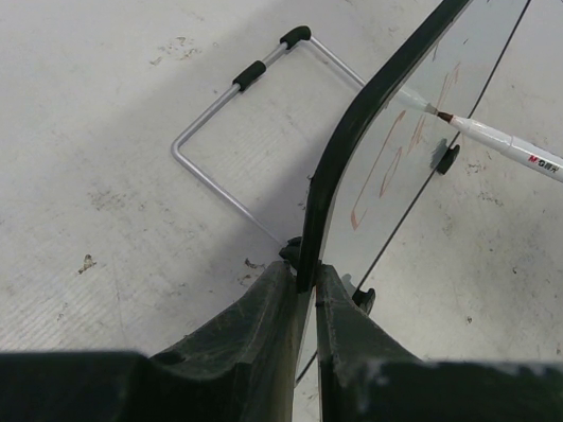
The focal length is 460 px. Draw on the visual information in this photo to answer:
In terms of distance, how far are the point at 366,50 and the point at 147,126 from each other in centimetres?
20.9

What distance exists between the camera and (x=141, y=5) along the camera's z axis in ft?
1.055

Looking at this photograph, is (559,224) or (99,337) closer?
(99,337)

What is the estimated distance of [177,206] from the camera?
0.289 m

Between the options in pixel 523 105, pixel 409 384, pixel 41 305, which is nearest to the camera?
pixel 409 384

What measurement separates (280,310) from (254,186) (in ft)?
0.714

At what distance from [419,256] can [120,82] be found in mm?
247

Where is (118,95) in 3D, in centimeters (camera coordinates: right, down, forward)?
(-10.1, -7.1, 29.5)

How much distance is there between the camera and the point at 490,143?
20.7cm

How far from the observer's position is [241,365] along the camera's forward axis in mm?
68

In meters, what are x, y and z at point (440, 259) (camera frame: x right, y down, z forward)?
(0.130, 0.039, 0.365)

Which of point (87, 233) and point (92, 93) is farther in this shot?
point (92, 93)

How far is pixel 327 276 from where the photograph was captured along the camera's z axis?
4.88 inches

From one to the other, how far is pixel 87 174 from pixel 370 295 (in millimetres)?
198

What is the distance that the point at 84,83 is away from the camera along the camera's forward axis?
28.9 cm

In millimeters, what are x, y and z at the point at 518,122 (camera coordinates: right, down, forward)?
(251, -94, 465)

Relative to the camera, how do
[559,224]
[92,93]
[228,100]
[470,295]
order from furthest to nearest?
1. [559,224]
2. [470,295]
3. [228,100]
4. [92,93]

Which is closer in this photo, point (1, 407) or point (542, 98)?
point (1, 407)

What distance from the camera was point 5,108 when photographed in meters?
0.267

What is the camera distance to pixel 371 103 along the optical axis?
10.5 centimetres

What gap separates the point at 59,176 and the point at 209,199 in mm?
85

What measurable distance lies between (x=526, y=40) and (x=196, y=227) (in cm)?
46.4

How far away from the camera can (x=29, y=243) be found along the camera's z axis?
0.823 ft
